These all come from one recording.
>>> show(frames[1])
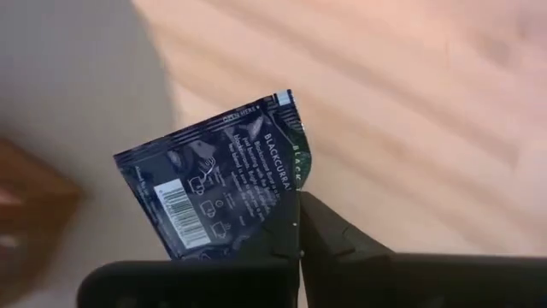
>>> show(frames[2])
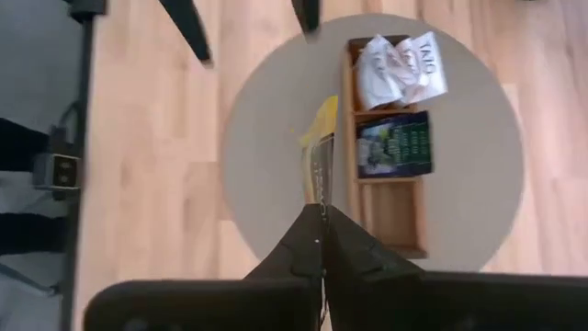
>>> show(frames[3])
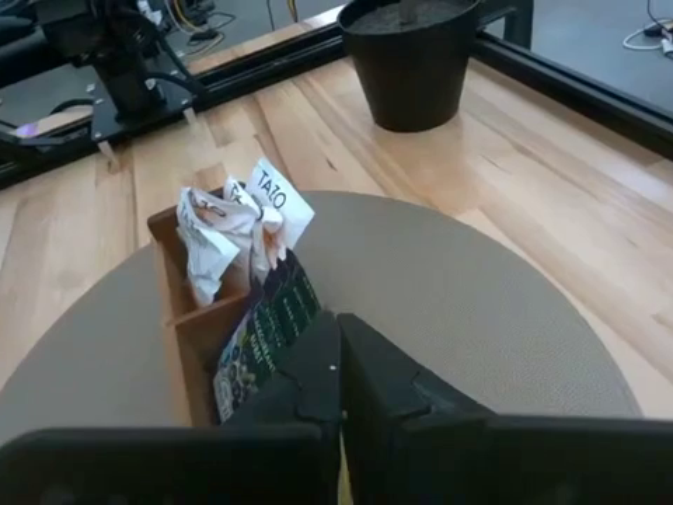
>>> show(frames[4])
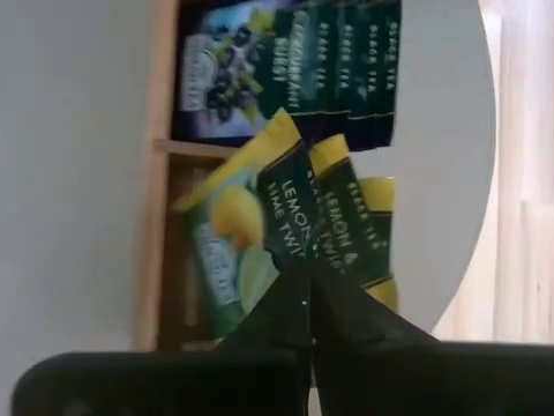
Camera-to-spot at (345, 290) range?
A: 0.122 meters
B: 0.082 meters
B: 0.082 meters
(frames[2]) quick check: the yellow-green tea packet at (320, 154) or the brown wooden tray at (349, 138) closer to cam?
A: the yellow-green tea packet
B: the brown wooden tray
A: the yellow-green tea packet
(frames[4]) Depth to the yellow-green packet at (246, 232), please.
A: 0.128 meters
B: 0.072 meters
A: 0.128 meters
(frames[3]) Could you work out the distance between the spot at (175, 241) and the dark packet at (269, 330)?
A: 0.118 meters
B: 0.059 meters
A: 0.118 meters
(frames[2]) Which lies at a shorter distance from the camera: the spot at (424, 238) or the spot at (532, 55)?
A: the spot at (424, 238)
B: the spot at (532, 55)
A: the spot at (424, 238)
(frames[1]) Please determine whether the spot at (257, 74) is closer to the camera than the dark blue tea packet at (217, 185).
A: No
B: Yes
A: No
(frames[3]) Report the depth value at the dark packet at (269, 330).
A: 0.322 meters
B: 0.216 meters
B: 0.216 meters
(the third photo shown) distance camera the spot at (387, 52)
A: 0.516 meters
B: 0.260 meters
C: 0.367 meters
C: 0.367 meters
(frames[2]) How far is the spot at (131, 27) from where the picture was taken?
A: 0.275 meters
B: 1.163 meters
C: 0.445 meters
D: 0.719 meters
C: 0.445 meters
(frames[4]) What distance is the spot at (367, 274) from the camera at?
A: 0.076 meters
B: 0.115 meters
B: 0.115 meters
